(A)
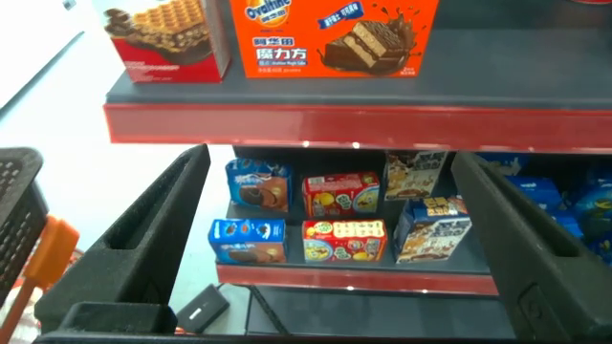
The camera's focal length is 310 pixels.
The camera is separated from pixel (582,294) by 7 cm.
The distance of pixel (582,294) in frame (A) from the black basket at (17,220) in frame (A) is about 43 cm.
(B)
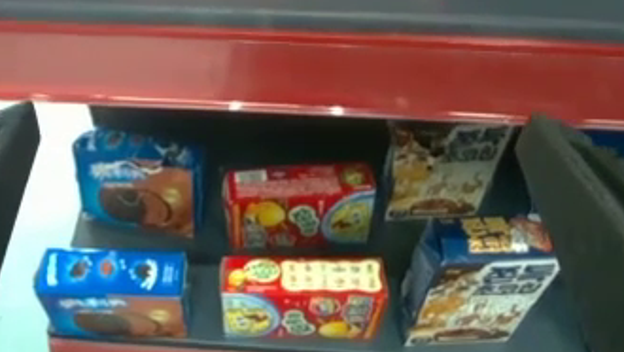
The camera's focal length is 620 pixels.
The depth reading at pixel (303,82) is 30 cm.
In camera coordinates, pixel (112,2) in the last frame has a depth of 29 cm.
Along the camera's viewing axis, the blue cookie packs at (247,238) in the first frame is 55 cm out.
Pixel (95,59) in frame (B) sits 29 cm from the camera.
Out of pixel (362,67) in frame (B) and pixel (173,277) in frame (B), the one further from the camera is pixel (173,277) in frame (B).
